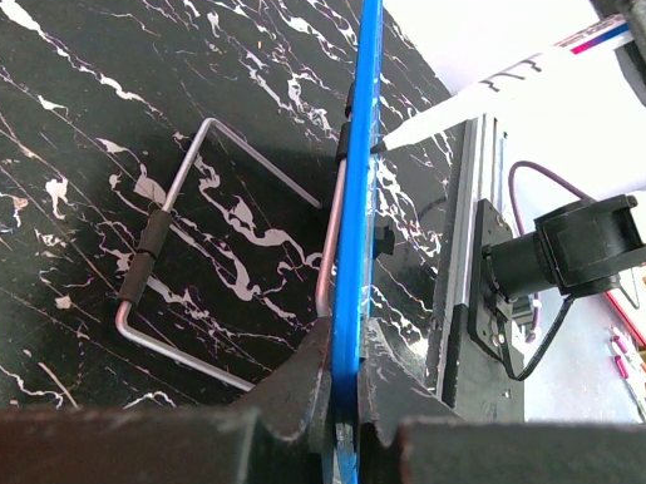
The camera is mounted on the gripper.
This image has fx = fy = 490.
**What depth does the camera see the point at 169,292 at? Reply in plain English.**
The point at 169,292 lies at roughly 10.4 inches from the camera.

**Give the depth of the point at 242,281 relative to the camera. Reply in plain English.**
The point at 242,281 lies at roughly 11.8 inches from the camera.

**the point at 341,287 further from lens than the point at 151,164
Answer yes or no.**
No

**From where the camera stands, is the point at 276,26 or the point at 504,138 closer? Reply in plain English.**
Comparing how far the point at 276,26 and the point at 504,138 are from the camera, the nearer is the point at 276,26.

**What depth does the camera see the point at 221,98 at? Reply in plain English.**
The photo places the point at 221,98 at a depth of 13.5 inches.

